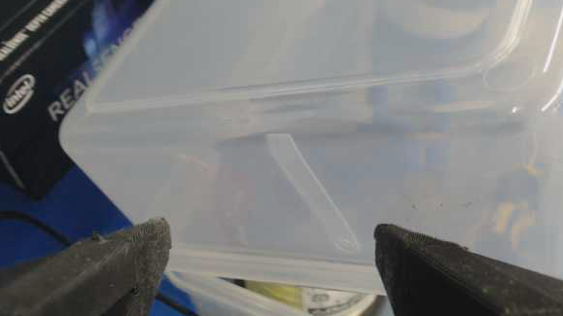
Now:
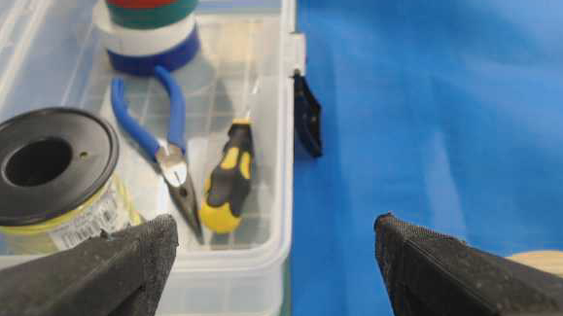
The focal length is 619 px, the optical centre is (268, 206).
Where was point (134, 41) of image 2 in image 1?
[419, 26]
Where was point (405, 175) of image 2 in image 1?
out of view
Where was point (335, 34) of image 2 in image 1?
out of view
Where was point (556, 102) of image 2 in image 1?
out of view
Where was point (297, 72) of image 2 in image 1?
out of view
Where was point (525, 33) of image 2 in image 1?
out of view
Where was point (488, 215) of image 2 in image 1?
out of view
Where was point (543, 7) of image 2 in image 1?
out of view
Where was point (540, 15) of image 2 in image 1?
out of view
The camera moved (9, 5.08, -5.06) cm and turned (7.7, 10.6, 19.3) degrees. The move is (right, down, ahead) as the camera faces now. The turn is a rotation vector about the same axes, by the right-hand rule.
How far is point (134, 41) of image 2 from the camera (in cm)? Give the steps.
Match in image 1: (419, 26)
Lens distortion: small
With the camera's turn undone = (419, 26) rotated by (-7.7, -10.6, -19.3) degrees = (250, 96)
Parallax in x = 250 - 134 = 116 px
Pixels from centre = 250 - 268 = -18 px
Depth = (focal length * move right - pixels from centre * move ahead) / parallax = (619 * 9 - (-18) * (-5.06)) / 116 = (5571 - 91.08) / 116 = 5479.92 / 116 = 47.2 cm
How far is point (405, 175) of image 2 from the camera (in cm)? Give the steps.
Match in image 1: out of view, so can't triangulate
Depth: about 40.5 cm
